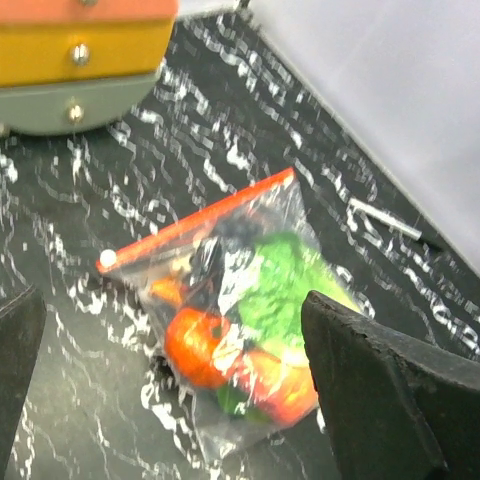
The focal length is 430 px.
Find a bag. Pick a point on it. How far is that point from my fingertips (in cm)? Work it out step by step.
Where the fingertips would meet: at (170, 298), depth ~ 14.9 cm
Bag: at (223, 272), depth ~ 42.9 cm
Ahead = object depth - fingertip depth = 42.9 - 14.9 = 28.0 cm
Right of the fingertips ~ 4.9 cm
Down from the fingertips ~ 0.9 cm
Total distance = sqrt(ahead**2 + right**2 + down**2) = sqrt(28.0**2 + 4.9**2 + 0.9**2) = 28.4 cm
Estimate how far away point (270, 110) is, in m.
0.697
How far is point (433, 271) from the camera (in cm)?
62.8
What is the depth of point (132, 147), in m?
0.582
